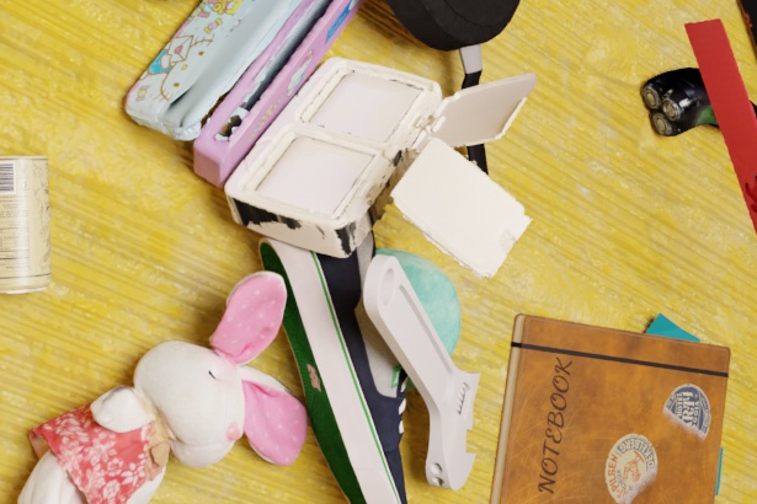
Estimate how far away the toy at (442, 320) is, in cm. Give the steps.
Edge pixels: (381, 247), (404, 391)
Actual size ≈ 10.5 cm
Size in the image = √((404 − 381)² + (391 − 247)²) = 146 px
Focal length ≈ 1130 px
Distance from the camera = focal length × actual size / size in the image = 1130 × 10.5 / 146 = 81.3 cm
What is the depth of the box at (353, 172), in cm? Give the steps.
Edge pixels: (227, 205), (522, 205)
Actual size ≈ 18.5 cm
Size in the image = 522 − 227 = 295 px
Distance from the camera = focal length × actual size / size in the image = 1130 × 18.5 / 295 = 70.9 cm
